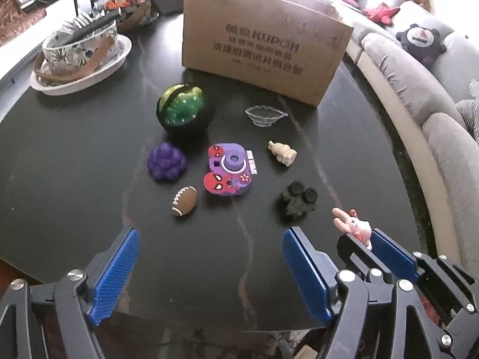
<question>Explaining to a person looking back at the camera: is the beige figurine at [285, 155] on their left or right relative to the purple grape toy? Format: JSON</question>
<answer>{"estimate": "left"}</answer>
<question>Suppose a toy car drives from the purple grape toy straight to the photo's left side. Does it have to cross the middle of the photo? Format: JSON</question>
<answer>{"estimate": "no"}</answer>
